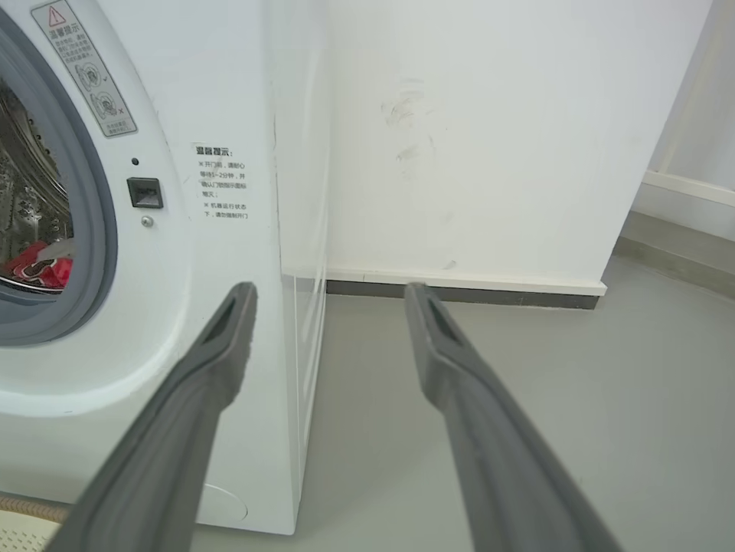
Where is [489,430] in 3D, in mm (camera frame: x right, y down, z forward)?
(22, 29, 73)

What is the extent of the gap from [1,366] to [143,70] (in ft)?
1.223

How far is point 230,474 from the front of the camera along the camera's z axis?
40.9 cm

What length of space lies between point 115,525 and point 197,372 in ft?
0.100

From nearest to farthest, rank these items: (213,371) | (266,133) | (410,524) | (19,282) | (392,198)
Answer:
1. (213,371)
2. (266,133)
3. (19,282)
4. (410,524)
5. (392,198)

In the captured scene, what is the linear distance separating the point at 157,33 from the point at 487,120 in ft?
2.349

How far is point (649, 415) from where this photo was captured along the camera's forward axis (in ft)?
2.459

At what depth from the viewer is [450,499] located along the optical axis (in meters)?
0.571

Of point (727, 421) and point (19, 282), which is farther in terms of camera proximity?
point (727, 421)

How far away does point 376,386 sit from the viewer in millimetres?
753

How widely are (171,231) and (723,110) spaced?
5.043 ft

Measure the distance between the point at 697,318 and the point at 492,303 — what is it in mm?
518

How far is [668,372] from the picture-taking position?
849mm

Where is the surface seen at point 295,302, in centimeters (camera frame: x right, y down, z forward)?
(-6.8, 2.4, 34.5)

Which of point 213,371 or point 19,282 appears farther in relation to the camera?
point 19,282

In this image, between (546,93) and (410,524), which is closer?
(410,524)

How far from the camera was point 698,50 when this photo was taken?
111.4cm

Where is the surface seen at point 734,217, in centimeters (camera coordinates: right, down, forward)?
(114.6, -18.3, 125.9)

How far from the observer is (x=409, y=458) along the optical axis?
62.6 centimetres

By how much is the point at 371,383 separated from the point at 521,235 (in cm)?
48.6

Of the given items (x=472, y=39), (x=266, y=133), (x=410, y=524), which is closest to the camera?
(x=266, y=133)

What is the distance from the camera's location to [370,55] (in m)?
0.722

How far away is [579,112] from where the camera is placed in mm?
774
